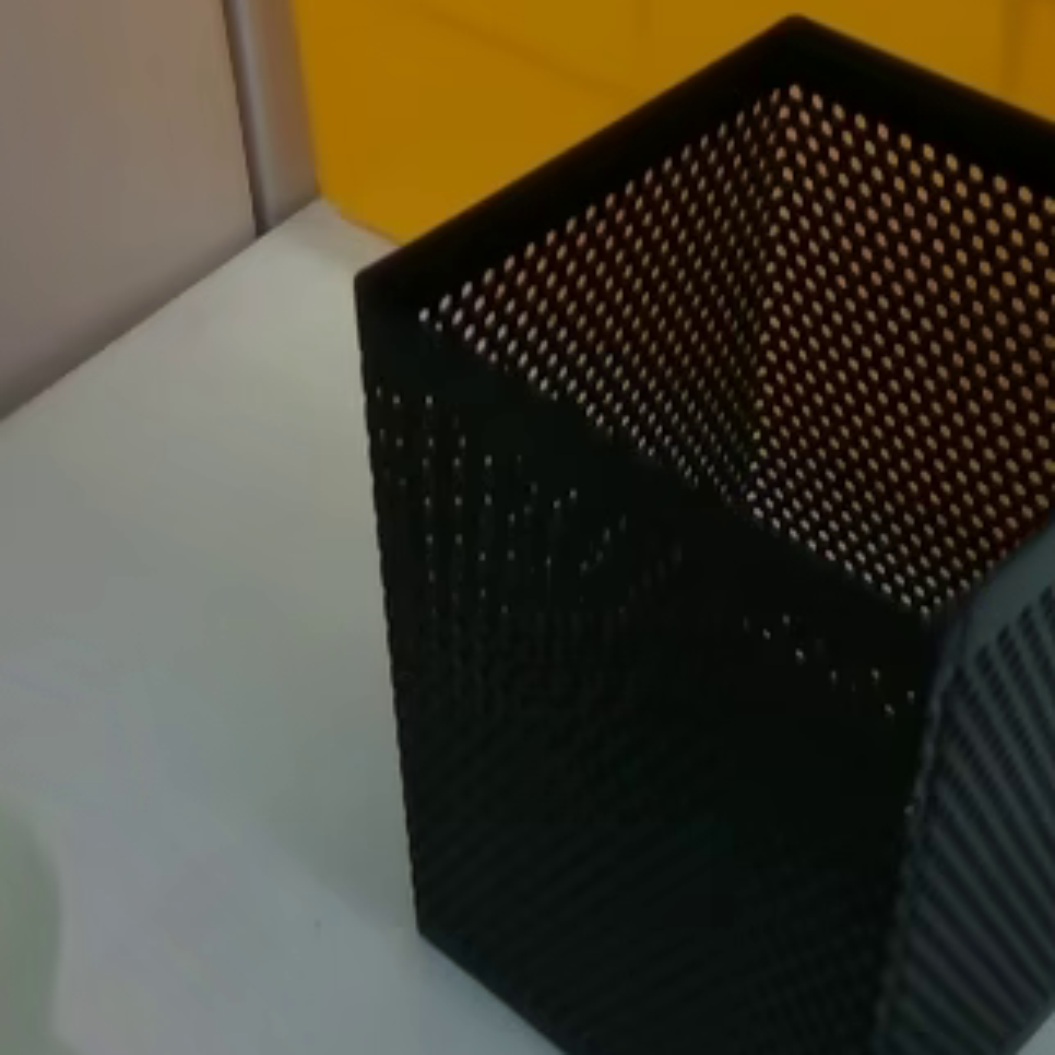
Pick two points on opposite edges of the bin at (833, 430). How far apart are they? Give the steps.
Actual size ≈ 12.5 cm
Edge pixels: (566, 1047), (955, 88)
Apparent size = √((955 − 566)² + (1047 − 88)²) = 1035 px
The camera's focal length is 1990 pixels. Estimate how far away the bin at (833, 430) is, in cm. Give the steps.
Distance from the camera = focal length × actual size ÷ apparent size = 1990 × 12.5 ÷ 1035 = 24.0 cm
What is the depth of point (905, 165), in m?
0.23
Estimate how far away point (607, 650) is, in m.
0.20
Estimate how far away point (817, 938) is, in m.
0.20
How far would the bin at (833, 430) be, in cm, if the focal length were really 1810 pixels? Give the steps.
Distance from the camera = focal length × actual size ÷ apparent size = 1810 × 12.5 ÷ 1035 = 21.9 cm
